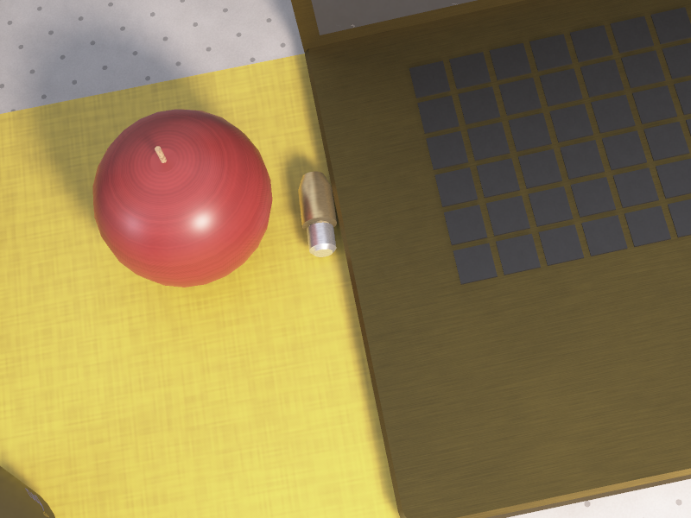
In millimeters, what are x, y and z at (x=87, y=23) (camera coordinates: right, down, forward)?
(-128, -117, 682)

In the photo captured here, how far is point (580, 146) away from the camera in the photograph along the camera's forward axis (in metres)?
0.609

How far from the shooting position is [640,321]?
57.5 cm

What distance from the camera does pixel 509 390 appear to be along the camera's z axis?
56.9cm

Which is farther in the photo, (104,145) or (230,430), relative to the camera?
(104,145)

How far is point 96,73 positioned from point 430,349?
0.730 ft

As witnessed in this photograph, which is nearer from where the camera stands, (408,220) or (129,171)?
(129,171)

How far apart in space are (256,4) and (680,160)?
220mm

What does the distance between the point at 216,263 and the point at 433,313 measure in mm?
95

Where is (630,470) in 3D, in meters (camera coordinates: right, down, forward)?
(0.114, 0.085, 0.550)

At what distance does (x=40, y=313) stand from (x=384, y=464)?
17.3cm

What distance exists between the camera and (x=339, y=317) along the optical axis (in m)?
0.604

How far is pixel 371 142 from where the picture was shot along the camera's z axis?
0.623m

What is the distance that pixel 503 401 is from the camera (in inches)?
22.35

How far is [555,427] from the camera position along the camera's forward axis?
56.1 cm

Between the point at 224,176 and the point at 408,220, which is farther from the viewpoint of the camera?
the point at 408,220

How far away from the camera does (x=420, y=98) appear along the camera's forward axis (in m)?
0.629
